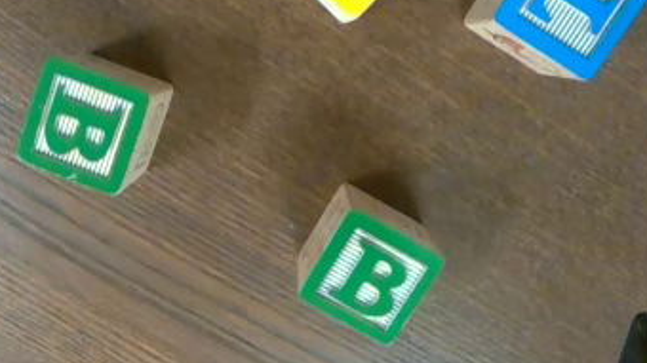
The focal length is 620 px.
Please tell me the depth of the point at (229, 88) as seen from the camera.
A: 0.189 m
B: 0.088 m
A: 0.189 m

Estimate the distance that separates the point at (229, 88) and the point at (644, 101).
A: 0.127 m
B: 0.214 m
A: 0.127 m

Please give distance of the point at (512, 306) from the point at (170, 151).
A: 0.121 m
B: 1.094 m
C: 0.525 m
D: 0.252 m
A: 0.121 m

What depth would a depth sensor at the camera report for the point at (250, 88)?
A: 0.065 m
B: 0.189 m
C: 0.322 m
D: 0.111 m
B: 0.189 m

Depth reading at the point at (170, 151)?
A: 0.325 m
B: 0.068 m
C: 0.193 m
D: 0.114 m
C: 0.193 m

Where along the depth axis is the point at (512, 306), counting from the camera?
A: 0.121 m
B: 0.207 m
B: 0.207 m

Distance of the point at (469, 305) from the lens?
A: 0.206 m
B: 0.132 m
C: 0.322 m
A: 0.206 m

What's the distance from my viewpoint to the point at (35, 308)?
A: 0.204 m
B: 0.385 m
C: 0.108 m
A: 0.204 m

